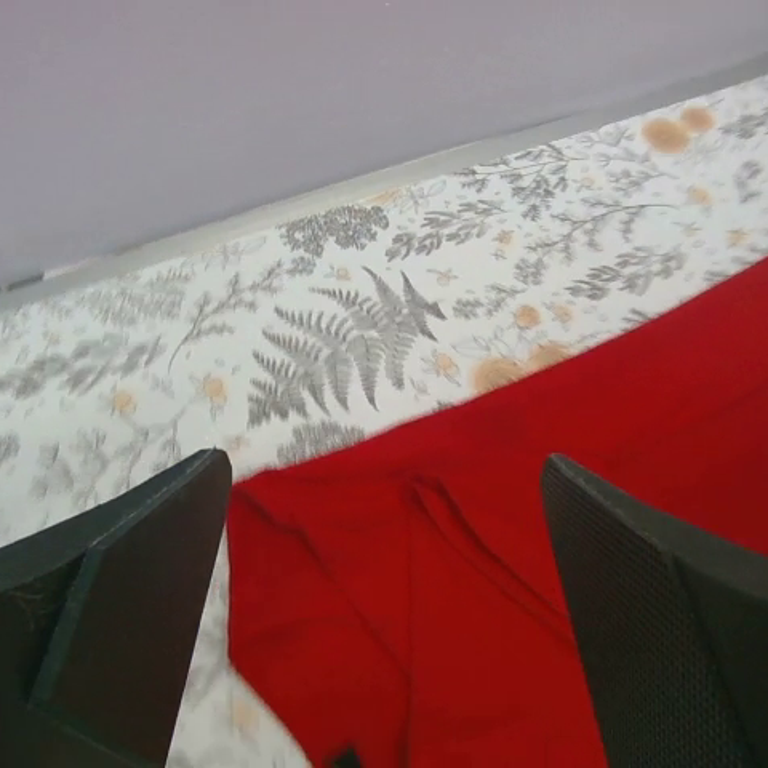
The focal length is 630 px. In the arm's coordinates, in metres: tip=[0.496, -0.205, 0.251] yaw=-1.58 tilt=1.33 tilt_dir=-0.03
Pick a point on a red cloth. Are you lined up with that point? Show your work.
Red cloth: pixel (400, 623)
Spot straight below the gripper: (349, 598)
Error right in the image ~ 0.029 m
Error up in the image ~ -0.012 m
Image right, in the arm's axes = (cos(yaw), sin(yaw)) = (cos(-1.58), sin(-1.58)) = (-0.009, -1.000)
Image up, in the arm's axes = (-sin(yaw), cos(yaw)) = (1.000, -0.009)
Move = error right * image right + error up * image up = 0.029 * (-0.009, -1.000) + (-0.012) * (1.000, -0.009) = (-0.012, -0.029) m
Goal = tip + move = (0.496, -0.205) + (-0.012, -0.029) = (0.484, -0.234) m
Length of the move = sqrt((-0.012)**2 + (-0.029)**2) = 0.031 m
Lined up (within 0.02 m)? 0.031 >= 0.02, so no
